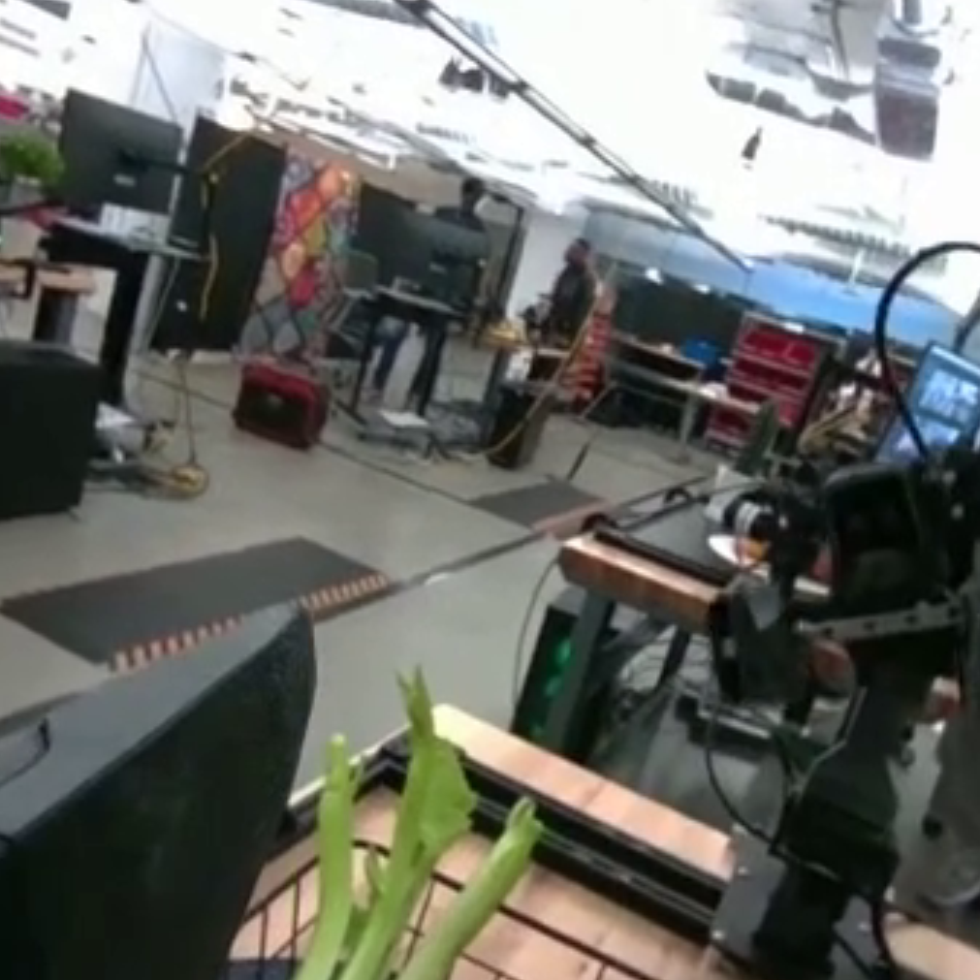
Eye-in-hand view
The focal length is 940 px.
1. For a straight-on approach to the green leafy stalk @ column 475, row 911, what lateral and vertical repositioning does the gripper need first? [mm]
left 64 mm; down 321 mm
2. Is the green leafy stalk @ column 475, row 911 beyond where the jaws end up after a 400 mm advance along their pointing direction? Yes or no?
no
